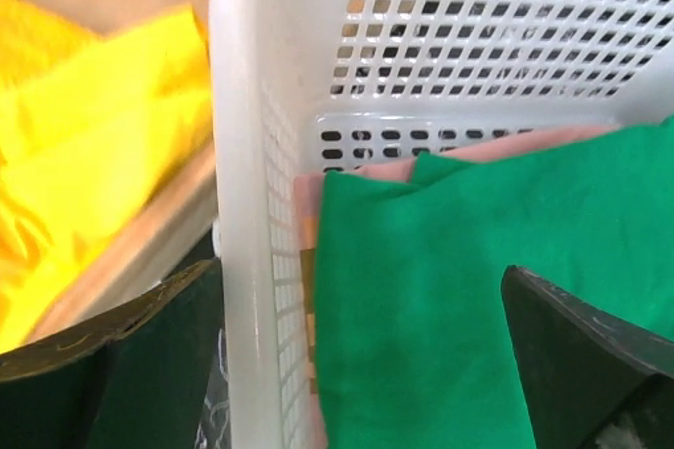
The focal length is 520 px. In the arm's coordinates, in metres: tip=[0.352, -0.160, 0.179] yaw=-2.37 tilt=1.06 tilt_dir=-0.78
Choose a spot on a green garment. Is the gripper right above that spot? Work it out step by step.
Green garment: pixel (408, 391)
Where the gripper would land: (378, 291)
Offset right in the image ≈ 0.014 m
Offset up in the image ≈ -0.046 m
Image right, in the arm's axes = (cos(yaw), sin(yaw)) = (cos(-2.37), sin(-2.37)) = (-0.717, -0.697)
Image up, in the arm's axes = (-sin(yaw), cos(yaw)) = (0.697, -0.717)
Move = offset right * image right + offset up * image up = 0.014 * (-0.717, -0.697) + (-0.046) * (0.697, -0.717) = (-0.042, 0.023) m
Target = tip + move = (0.352, -0.160) + (-0.042, 0.023) = (0.310, -0.137) m
Distance to move = sqrt((-0.042)^2 + 0.023^2) = 0.048 m
Lined up (within 0.02 m)? 0.048 >= 0.02, so no
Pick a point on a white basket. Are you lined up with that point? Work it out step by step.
White basket: pixel (420, 84)
Where the gripper would land: (378, 291)
Offset right in the image ≈ 0.019 m
Offset up in the image ≈ 0.101 m
Image right, in the arm's axes = (cos(yaw), sin(yaw)) = (cos(-2.37), sin(-2.37)) = (-0.717, -0.697)
Image up, in the arm's axes = (-sin(yaw), cos(yaw)) = (0.697, -0.717)
Move = offset right * image right + offset up * image up = 0.019 * (-0.717, -0.697) + 0.101 * (0.697, -0.717) = (0.057, -0.086) m
Target = tip + move = (0.352, -0.160) + (0.057, -0.086) = (0.409, -0.246) m
Distance to move = sqrt(0.057^2 + (-0.086)^2) = 0.103 m
Lined up (within 0.02 m)? 0.103 >= 0.02, so no
